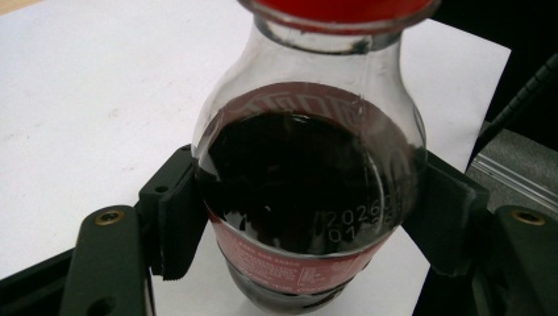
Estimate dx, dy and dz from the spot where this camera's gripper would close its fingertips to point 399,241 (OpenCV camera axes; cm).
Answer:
(7.8, 5.9, 9.6)

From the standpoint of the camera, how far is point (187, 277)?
0.182 meters

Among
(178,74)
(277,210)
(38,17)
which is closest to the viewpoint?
(277,210)

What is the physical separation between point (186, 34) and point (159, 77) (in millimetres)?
78

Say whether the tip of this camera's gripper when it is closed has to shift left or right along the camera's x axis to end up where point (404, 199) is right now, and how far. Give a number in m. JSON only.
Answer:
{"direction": "right", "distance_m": 0.024}

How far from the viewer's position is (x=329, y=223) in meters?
0.069

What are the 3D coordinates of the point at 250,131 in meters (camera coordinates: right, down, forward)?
(-0.007, -0.006, 0.068)

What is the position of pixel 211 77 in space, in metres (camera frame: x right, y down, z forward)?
(-0.070, -0.084, 0.294)

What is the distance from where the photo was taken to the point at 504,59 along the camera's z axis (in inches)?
14.39

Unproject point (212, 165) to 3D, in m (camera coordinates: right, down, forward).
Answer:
(-0.018, 0.002, 0.076)

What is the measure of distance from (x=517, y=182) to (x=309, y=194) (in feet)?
4.250

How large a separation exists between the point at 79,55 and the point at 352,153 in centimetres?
33.8

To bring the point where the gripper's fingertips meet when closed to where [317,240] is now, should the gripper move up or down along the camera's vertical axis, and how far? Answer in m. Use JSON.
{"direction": "down", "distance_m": 0.018}

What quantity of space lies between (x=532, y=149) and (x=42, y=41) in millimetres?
1518

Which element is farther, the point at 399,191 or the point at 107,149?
the point at 107,149

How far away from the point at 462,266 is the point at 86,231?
9.7 centimetres

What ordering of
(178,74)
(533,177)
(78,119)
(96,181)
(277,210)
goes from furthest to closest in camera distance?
1. (533,177)
2. (178,74)
3. (78,119)
4. (96,181)
5. (277,210)

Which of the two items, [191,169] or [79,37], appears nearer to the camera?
[191,169]

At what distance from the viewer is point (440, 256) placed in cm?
8.4

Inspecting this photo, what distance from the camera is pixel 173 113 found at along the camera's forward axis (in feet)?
0.852

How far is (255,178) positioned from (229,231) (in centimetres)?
1.9

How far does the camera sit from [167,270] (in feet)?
0.255

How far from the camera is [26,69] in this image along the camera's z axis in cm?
27.7

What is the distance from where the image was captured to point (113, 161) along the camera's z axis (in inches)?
8.87

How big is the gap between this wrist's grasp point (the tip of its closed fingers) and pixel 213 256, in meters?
0.114

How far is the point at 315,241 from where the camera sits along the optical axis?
0.071 metres

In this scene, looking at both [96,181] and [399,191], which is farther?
[96,181]
